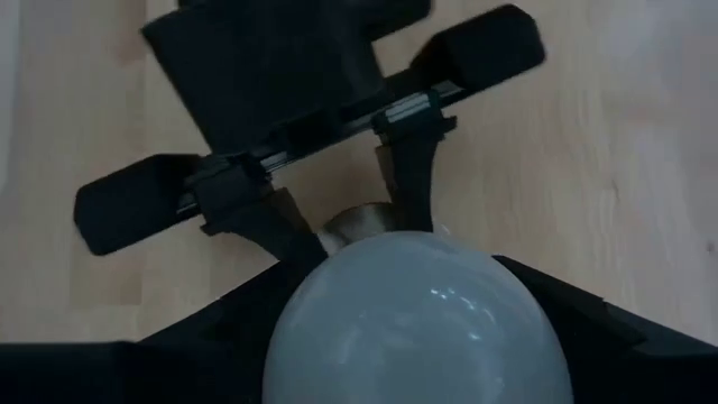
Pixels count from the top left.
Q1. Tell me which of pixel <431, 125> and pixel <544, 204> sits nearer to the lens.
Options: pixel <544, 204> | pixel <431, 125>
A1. pixel <431, 125>

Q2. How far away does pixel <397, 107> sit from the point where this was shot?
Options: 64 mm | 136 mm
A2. 136 mm

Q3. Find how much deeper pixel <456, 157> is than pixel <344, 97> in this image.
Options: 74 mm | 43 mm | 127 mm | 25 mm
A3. 127 mm

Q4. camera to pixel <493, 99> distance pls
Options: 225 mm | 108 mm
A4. 225 mm

